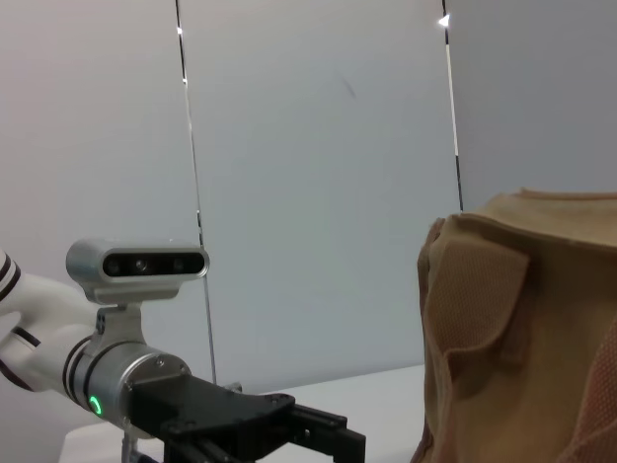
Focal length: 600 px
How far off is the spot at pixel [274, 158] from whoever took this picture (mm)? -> 875 millimetres
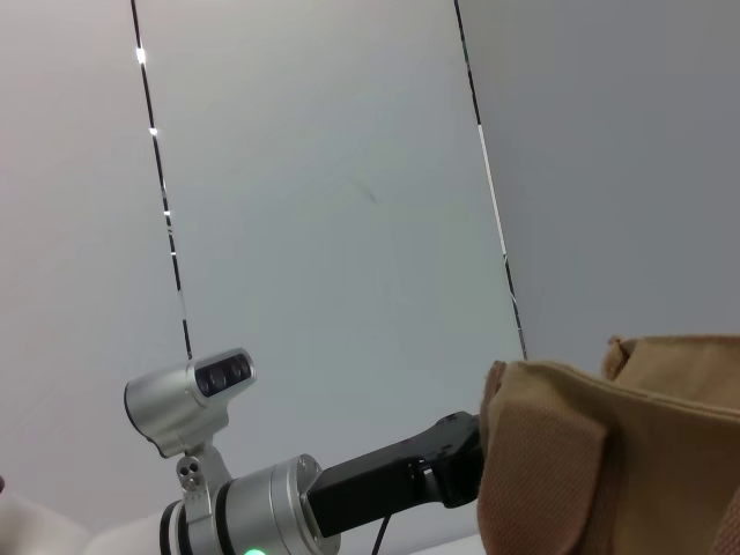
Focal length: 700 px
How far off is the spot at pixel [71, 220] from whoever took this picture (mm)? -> 765 millimetres
